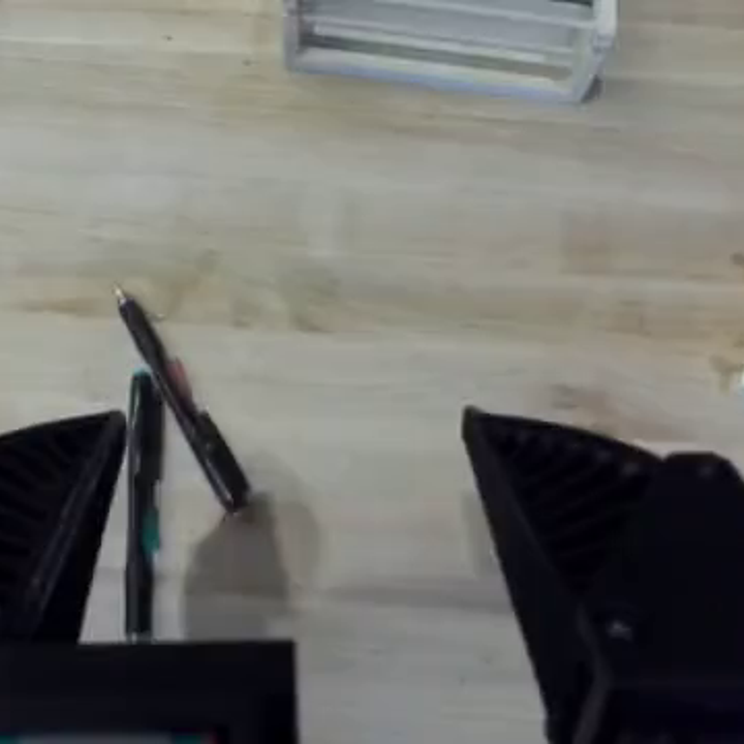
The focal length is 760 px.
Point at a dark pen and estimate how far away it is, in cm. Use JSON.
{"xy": [218, 461], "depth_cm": 37.7}
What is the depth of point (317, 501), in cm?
37.9
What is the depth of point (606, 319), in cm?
40.9
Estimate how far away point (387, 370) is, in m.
0.400
